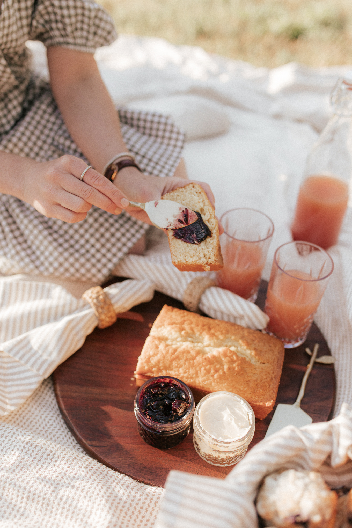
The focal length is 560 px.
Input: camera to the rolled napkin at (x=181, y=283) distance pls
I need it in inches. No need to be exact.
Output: It's about 31 inches away.
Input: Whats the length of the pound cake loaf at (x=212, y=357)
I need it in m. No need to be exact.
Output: Approximately 0.16 meters.
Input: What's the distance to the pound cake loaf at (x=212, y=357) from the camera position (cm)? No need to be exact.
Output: Close to 66 centimeters.
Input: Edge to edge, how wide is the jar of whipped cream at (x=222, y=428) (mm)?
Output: Looks like 66 millimeters.
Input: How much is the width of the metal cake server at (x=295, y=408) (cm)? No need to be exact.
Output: Best guess: 4 centimeters.
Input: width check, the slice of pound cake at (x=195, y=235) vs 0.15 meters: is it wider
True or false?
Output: False
